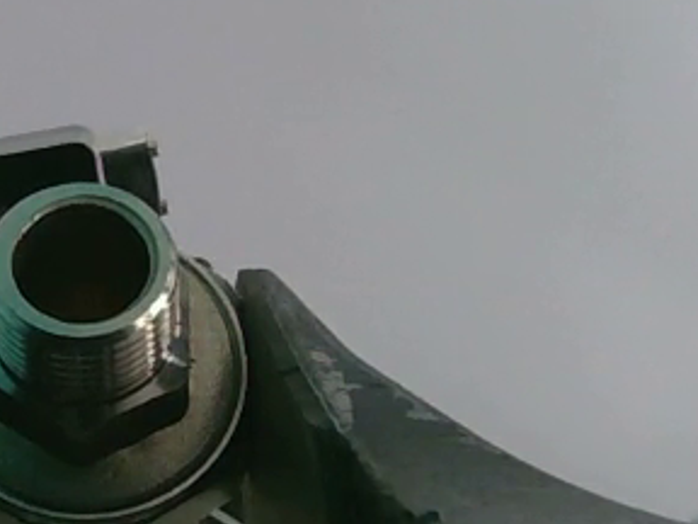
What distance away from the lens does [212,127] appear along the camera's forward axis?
70.6cm

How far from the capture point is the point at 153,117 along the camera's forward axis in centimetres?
69.4

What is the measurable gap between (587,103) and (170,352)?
689 millimetres

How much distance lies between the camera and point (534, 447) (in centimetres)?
81.5

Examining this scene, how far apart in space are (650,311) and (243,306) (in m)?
0.714

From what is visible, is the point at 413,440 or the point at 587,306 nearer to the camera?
the point at 413,440

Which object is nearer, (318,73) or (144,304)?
(144,304)

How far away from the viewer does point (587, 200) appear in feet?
2.573

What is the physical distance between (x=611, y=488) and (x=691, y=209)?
21.0 cm

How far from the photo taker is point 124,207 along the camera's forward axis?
0.113m

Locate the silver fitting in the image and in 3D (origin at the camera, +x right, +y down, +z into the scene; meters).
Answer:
(86,360), at (-0.027, 0.010, 0.105)

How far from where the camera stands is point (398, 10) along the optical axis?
72.2 centimetres

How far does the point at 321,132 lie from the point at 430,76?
8.3 centimetres

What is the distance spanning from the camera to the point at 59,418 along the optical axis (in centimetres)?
11.1

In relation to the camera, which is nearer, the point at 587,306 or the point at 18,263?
the point at 18,263

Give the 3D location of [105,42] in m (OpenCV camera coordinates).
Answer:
(-0.161, -0.146, 0.676)

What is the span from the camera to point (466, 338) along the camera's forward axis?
0.784 meters

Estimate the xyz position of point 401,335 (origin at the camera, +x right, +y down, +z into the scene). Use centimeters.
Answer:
(3.2, 5.1, 77.1)
